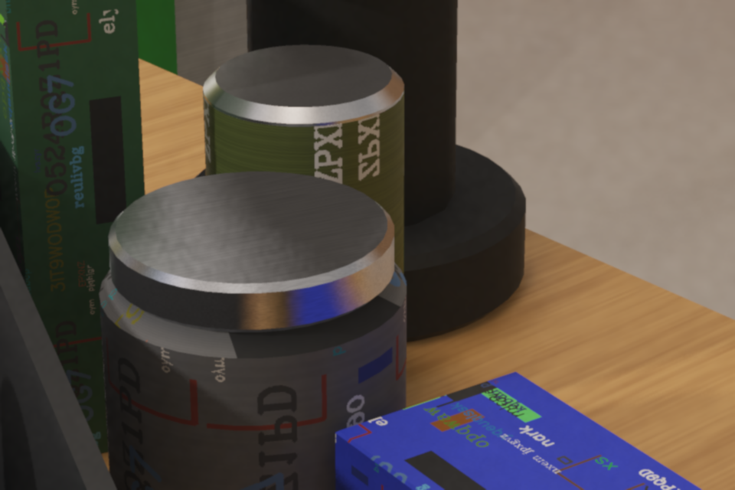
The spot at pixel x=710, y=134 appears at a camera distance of 297.2 cm.
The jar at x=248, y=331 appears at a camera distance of 63.5 cm.
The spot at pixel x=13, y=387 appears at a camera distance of 62.5 cm.
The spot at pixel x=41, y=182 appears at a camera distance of 73.2 cm.
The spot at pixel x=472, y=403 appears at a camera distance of 65.6 cm.
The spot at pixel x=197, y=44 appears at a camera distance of 239.5 cm.
